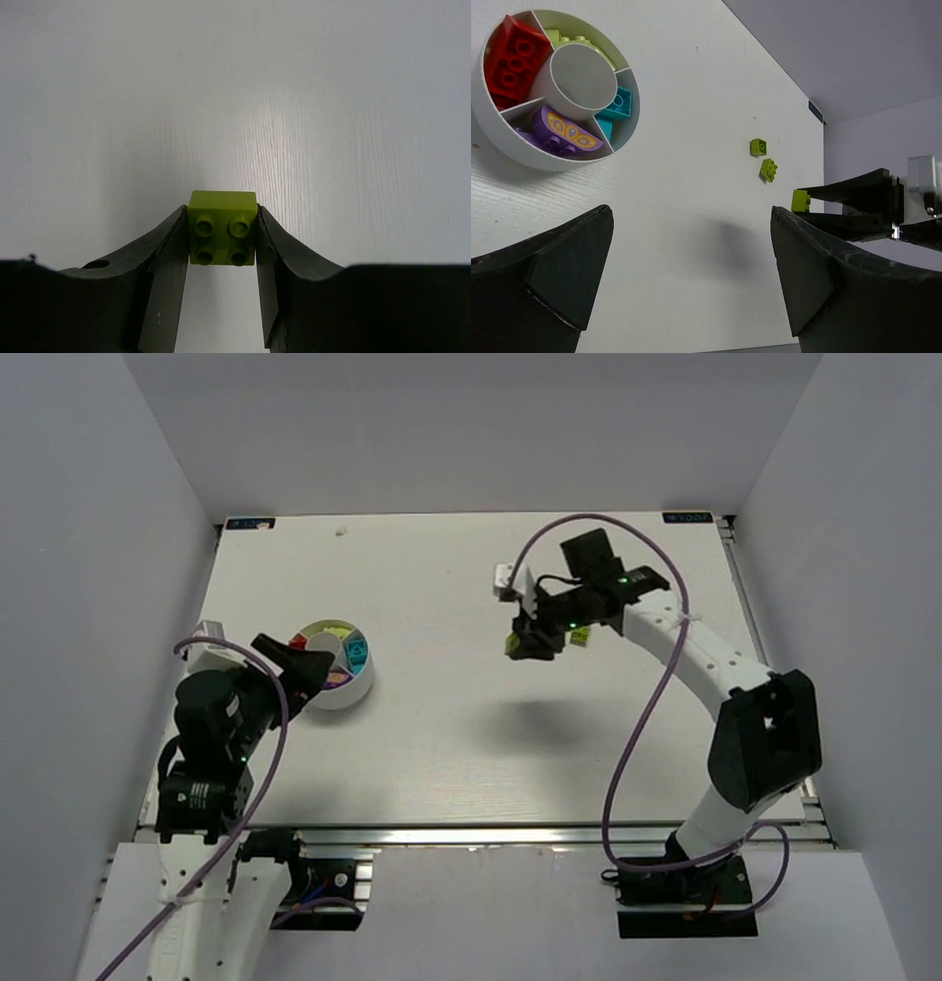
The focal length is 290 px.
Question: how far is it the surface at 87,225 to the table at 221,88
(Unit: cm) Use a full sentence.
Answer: The surface at 87,225 and the table at 221,88 sit about 20.2 centimeters from each other.

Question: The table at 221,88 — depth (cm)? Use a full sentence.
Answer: The camera is separated from the table at 221,88 by 30.9 centimeters.

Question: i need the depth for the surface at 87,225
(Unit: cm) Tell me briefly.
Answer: The depth of the surface at 87,225 is 30.0 centimeters.

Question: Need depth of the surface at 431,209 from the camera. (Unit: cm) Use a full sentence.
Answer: As far as I can tell, the surface at 431,209 is 31.6 centimeters from the camera.

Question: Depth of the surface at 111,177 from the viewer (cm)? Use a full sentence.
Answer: The camera sees the surface at 111,177 at a depth of 30.2 centimeters.

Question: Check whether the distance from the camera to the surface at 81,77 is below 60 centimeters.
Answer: yes

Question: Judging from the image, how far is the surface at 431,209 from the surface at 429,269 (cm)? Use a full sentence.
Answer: The distance of the surface at 431,209 from the surface at 429,269 is about 34.3 centimeters.

